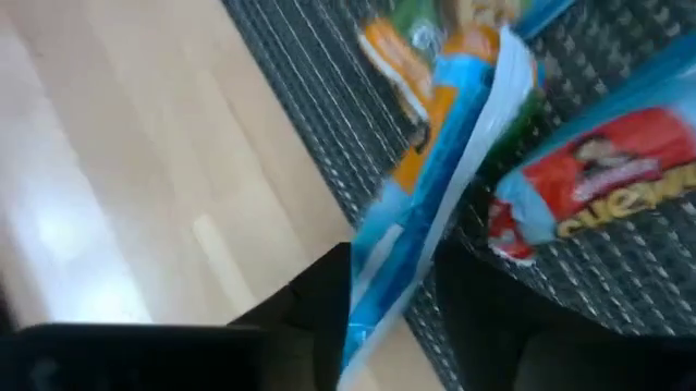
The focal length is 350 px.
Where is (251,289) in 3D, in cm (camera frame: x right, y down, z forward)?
(-4.6, 4.5, 16.7)

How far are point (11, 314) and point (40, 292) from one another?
2.6cm

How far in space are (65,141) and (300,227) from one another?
0.162 m

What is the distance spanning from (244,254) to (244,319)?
110mm

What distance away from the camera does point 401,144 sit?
13.5 centimetres

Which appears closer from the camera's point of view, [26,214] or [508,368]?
[508,368]

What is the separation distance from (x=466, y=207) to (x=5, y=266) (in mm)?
296

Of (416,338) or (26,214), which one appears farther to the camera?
(26,214)

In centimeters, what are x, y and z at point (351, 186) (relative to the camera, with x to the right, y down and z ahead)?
(0.1, -0.3, 14.2)

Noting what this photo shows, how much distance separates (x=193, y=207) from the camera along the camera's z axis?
0.581 ft

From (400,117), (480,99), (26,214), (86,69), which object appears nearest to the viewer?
(480,99)

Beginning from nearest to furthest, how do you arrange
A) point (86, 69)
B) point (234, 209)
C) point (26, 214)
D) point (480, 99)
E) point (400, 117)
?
point (480, 99)
point (400, 117)
point (234, 209)
point (86, 69)
point (26, 214)

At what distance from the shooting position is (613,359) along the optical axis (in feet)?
0.129

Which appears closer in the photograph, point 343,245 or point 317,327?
point 317,327

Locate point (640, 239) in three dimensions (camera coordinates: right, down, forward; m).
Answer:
(0.088, 0.013, 0.104)

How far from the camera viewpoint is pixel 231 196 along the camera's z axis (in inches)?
6.68

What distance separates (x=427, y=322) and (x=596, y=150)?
82 millimetres

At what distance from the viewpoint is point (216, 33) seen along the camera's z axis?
165 millimetres

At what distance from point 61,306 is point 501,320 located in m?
0.261

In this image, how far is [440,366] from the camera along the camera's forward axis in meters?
0.135

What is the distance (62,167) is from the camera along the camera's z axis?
211mm

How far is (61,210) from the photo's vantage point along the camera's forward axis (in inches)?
8.39

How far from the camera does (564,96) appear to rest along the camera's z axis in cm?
10.7
